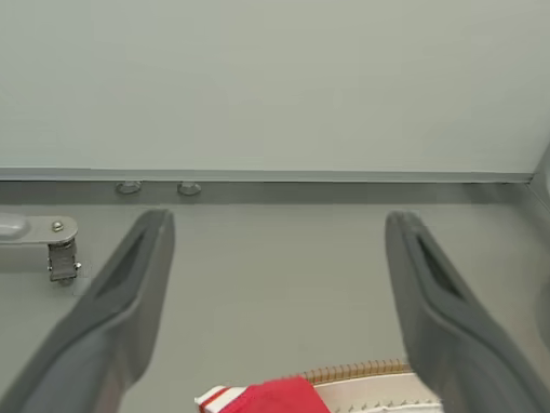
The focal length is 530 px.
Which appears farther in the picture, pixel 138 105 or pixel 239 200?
pixel 239 200

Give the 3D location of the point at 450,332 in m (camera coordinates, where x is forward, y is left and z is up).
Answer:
(0.085, -0.028, -0.020)

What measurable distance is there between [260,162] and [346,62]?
194 mm

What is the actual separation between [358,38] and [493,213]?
1.394 ft

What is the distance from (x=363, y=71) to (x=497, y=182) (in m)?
0.34

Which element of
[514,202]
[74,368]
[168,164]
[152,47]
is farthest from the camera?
[514,202]

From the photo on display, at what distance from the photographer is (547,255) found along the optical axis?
0.87 m

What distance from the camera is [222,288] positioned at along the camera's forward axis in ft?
2.43

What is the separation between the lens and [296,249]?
81.8 centimetres

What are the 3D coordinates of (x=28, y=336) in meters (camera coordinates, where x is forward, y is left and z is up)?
(0.638, 0.304, -0.161)

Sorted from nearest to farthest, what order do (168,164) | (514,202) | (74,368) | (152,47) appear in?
(74,368) → (152,47) → (168,164) → (514,202)

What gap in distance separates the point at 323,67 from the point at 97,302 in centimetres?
69.4

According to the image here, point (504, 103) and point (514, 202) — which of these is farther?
point (514, 202)

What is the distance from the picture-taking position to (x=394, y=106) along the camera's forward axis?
0.80m

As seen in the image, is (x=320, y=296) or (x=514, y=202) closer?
(x=320, y=296)

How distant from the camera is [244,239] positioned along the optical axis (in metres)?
0.82

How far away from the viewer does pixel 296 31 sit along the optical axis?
70.7 cm

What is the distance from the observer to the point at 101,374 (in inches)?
2.99

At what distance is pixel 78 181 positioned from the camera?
79.7 cm

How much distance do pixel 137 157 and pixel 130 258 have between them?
711 mm

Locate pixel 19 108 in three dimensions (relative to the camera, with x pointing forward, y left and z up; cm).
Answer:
(71.1, 34.3, 13.3)

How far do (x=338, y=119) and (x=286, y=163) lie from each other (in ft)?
0.34

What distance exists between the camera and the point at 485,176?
2.968 feet
